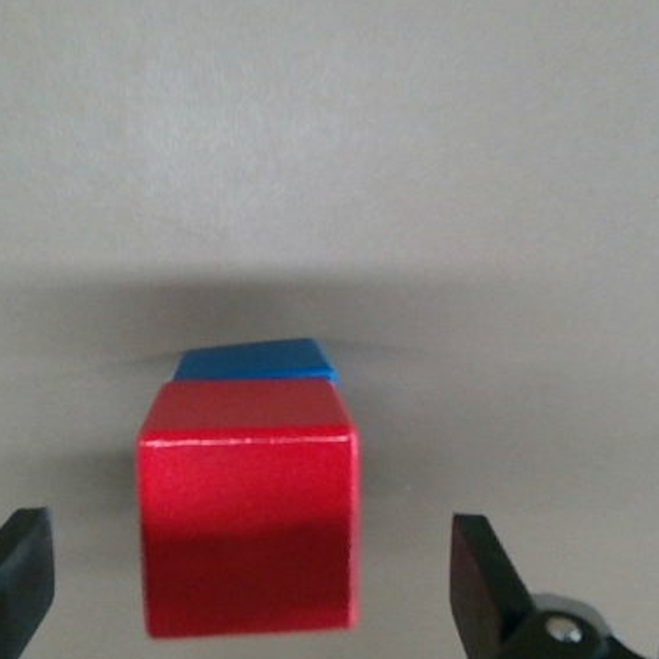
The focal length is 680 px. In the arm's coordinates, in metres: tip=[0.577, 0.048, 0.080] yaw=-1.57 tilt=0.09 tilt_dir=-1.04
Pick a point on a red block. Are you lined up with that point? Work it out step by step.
Red block: at (248, 524)
Going straight down, the gripper lands at: (257, 528)
Gap right in the picture ≈ -0.002 m
Gap up in the picture ≈ 0.006 m
Picture right, in the arm's axes = (cos(yaw), sin(yaw)) = (cos(-1.57), sin(-1.57)) = (0.001, -1.000)
Picture up, in the arm's axes = (-sin(yaw), cos(yaw)) = (1.000, 0.001)
Move = gap right × picture right + gap up × picture up = -0.002 × (0.001, -1.000) + 0.006 × (1.000, 0.001) = (0.006, 0.002) m
New position = tip + move = (0.577, 0.048) + (0.006, 0.002) = (0.583, 0.050) m
Length of the move = √(0.006² + 0.002²) = 0.006 m
Lined up (within 0.02 m)? 0.006 < 0.02, so yes
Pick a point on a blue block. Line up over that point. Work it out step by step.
Blue block: at (255, 363)
Going straight down, the gripper lands at: (257, 528)
Gap right in the picture ≈ 0.001 m
Gap up in the picture ≈ 0.030 m
Picture right, in the arm's axes = (cos(yaw), sin(yaw)) = (cos(-1.57), sin(-1.57)) = (0.001, -1.000)
Picture up, in the arm's axes = (-sin(yaw), cos(yaw)) = (1.000, 0.001)
Move = gap right × picture right + gap up × picture up = 0.001 × (0.001, -1.000) + 0.030 × (1.000, 0.001) = (0.030, -0.001) m
New position = tip + move = (0.577, 0.048) + (0.030, -0.001) = (0.607, 0.047) m
Length of the move = √(0.030² + (-0.001)²) = 0.030 m
Already lined up (within 0.02 m)? 0.030 ≥ 0.02, so no
